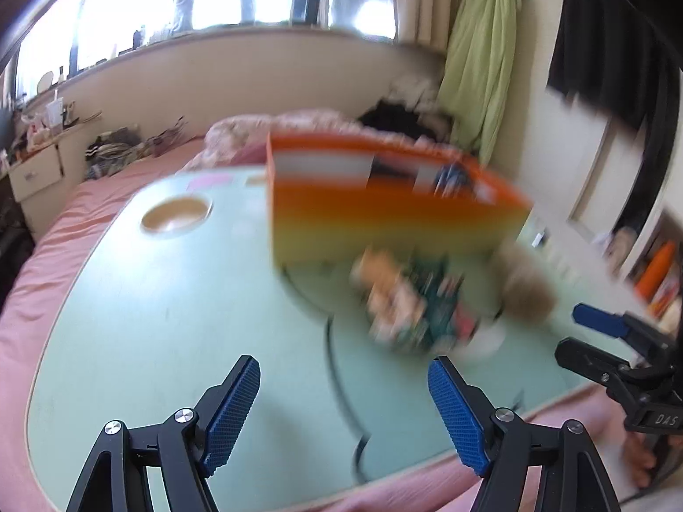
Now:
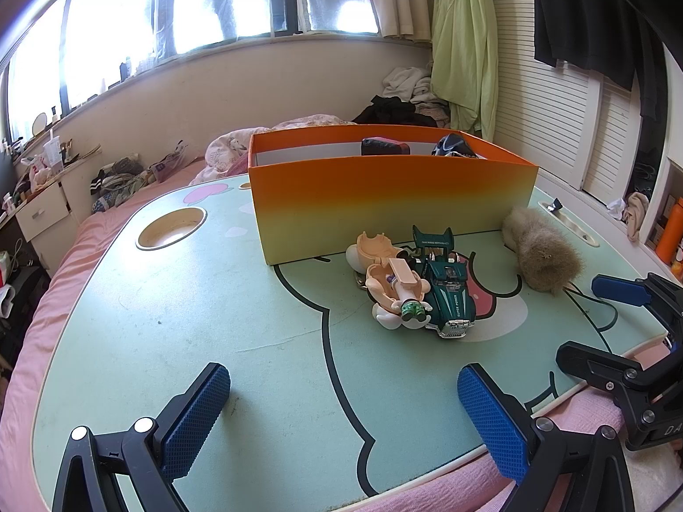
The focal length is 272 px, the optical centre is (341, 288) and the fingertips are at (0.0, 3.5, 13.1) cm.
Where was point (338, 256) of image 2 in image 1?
[342, 264]
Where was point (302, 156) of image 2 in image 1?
[315, 168]
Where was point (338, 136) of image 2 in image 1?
[349, 150]
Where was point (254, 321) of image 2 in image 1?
[263, 322]
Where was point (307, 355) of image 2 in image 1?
[312, 358]
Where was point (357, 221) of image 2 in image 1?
[363, 236]
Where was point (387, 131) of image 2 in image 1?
[396, 152]
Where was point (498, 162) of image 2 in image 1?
[493, 205]
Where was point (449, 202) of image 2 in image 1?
[447, 232]
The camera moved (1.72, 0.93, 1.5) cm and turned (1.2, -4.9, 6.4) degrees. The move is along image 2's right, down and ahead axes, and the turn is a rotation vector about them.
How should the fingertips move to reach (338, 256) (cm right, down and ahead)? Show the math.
Same point in image 1: (342, 264)
Lens distortion: small
Corrected for the turn = (342, 264) rotated by (-1.2, 4.9, -6.4) degrees = (363, 268)
Shift in x = 363 - 338 = 25 px
Pixels from centre = 363 - 341 = 22 px
Depth = (focal length × move right - pixels from centre × move ahead) / shift = (272 × 1.72 - 22 × 1.5) / 25 = (467.84 - 33) / 25 = 434.84 / 25 = 17.4 cm
Right of the camera = (x - centre x) × depth / focal length = (338 - 341) × 17.4 / 272 = -0.2 cm
Down from the camera = (y - centre y) × depth / focal length = (256 - 288) × 17.4 / 272 = -2.0 cm
Offset = (right, down, depth) - fingertips = (-0.2, -2.0, 17.4) - (0.0, 3.5, 13.1) = (-0.2, -5.5, 4.3) cm
Between the fingers? no
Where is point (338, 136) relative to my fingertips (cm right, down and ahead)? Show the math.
Same point in image 1: (349, 150)
Lens distortion: significant, but it mostly cancels in the depth
Corrected for the turn = (349, 150) rotated by (-1.2, 4.9, -6.4) degrees = (357, 155)
Shift in x = 357 - 338 = 19 px
Pixels from centre = 357 - 341 = 16 px
Depth = (focal length × move right - pixels from centre × move ahead) / shift = (272 × 1.72 - 16 × 1.5) / 19 = (467.84 - 24) / 19 = 443.84 / 19 = 23.4 cm
Right of the camera ≈ -0.4 cm
Down from the camera ≈ -14.7 cm
Offset = (right, down, depth) - fingertips = (-0.4, -14.7, 23.4) - (0.0, 3.5, 13.1) = (-0.4, -18.2, 10.3) cm
Between the fingers? no
